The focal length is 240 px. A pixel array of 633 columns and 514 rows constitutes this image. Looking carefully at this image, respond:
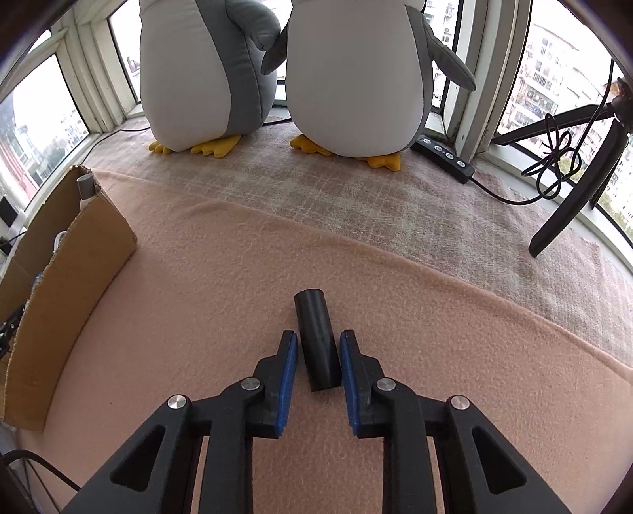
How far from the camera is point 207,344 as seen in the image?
5.10 inches

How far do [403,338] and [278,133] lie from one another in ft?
0.779

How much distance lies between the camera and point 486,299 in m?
0.133

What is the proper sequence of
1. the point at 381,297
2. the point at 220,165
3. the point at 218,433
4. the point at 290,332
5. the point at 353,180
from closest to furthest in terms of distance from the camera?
the point at 218,433 < the point at 290,332 < the point at 381,297 < the point at 353,180 < the point at 220,165

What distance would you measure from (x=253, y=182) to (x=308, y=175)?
0.157 feet

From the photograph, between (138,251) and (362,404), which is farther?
(138,251)

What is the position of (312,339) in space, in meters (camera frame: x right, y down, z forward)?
(-0.003, 0.032, 0.117)

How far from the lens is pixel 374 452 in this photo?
0.325 feet

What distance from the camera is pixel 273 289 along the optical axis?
0.475 ft

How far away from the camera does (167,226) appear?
17.5cm

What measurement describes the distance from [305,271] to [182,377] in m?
0.101

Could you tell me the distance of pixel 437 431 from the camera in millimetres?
63

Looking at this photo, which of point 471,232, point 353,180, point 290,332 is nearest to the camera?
point 290,332

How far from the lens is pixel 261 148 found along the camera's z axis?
0.723 ft

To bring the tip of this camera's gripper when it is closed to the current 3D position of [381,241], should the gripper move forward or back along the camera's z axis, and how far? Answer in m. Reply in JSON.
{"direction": "forward", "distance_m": 0.031}

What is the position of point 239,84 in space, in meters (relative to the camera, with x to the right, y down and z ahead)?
(-0.073, -0.178, 0.169)

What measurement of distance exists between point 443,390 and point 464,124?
0.774 ft

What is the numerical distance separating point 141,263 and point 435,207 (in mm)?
240

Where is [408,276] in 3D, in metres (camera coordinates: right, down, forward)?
(0.056, 0.001, 0.145)

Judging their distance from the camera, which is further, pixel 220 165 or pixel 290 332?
pixel 220 165

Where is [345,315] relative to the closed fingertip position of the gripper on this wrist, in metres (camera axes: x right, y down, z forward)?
(0.014, -0.014, 0.006)

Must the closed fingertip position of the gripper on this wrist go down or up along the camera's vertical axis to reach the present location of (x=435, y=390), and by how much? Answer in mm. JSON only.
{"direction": "down", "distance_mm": 27}

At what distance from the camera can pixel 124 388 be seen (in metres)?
0.114

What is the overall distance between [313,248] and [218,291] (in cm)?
6.7

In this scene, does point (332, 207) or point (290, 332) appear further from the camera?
point (332, 207)

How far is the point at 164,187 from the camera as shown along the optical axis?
0.201 meters

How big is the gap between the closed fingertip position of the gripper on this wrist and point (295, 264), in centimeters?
5.1
